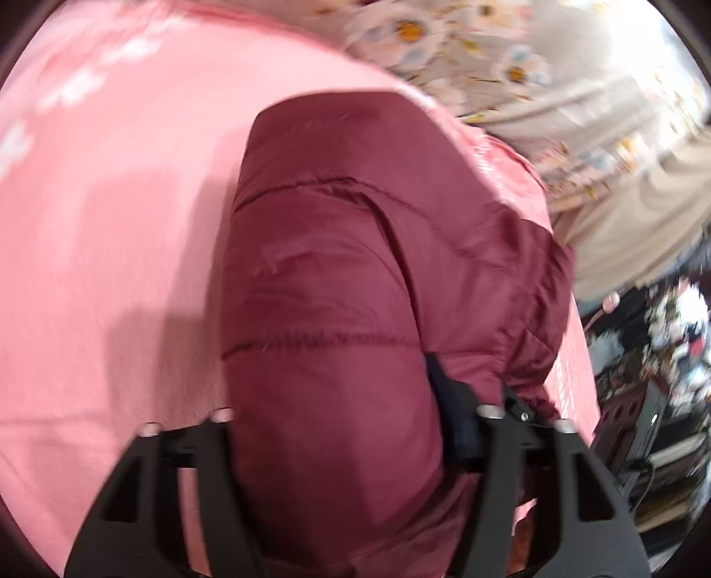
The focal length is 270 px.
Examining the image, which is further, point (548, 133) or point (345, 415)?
point (548, 133)

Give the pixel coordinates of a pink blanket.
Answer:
[111,222]

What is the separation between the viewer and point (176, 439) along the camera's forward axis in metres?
0.07

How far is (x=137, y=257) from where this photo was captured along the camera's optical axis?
140mm

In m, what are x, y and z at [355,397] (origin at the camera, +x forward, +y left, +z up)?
(0.069, 0.000, -0.029)

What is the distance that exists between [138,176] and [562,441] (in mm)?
300

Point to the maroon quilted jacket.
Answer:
[356,267]

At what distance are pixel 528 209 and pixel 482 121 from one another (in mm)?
281

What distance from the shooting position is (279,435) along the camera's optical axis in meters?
0.06

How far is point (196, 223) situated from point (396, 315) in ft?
0.54

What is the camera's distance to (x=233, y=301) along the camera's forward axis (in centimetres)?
8.9

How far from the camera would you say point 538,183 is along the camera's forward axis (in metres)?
0.68

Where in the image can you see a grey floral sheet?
[467, 58]

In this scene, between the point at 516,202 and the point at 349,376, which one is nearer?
the point at 349,376

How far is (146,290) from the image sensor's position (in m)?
0.14

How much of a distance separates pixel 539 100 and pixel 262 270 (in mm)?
840

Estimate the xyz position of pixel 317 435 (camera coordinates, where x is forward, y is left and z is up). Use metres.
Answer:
(0.063, 0.010, -0.038)

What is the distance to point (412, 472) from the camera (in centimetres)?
6.7

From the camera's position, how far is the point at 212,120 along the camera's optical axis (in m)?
0.22

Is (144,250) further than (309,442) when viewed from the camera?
Yes
